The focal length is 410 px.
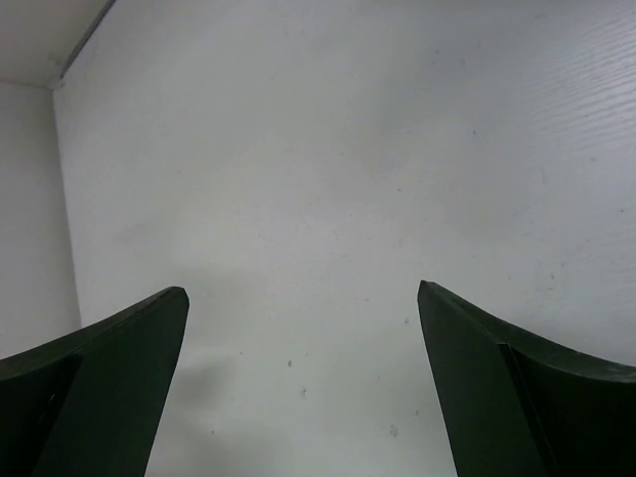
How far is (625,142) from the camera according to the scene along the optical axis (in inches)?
7.62

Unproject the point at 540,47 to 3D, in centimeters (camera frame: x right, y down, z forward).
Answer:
(11.9, -10.2, 21.5)

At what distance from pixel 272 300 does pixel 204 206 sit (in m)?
0.137

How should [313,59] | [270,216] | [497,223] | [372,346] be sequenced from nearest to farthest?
[497,223], [372,346], [313,59], [270,216]

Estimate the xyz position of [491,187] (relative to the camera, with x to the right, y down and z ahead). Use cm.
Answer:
(10.1, -3.0, 23.6)

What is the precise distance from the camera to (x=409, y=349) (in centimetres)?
27.8

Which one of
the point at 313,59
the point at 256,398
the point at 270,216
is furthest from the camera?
the point at 256,398

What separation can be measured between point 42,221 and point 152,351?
778 millimetres

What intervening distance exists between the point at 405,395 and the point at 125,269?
17.62 inches

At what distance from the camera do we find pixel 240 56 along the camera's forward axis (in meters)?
0.379

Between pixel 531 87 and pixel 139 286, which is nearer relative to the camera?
pixel 531 87

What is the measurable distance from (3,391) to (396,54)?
27.5cm

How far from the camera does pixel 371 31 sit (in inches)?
11.14

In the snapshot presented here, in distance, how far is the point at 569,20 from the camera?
0.674 feet

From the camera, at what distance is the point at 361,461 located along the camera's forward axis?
1.022ft

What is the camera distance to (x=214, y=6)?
40.1cm

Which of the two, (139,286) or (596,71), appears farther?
(139,286)

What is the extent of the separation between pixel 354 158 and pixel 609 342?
0.624ft

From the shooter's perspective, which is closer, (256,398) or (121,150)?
(256,398)

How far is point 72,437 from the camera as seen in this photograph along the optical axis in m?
0.080

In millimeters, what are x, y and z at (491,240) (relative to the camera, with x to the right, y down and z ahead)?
(102, 1, 238)

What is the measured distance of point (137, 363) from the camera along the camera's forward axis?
0.108 m

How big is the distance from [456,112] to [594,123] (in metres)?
0.073
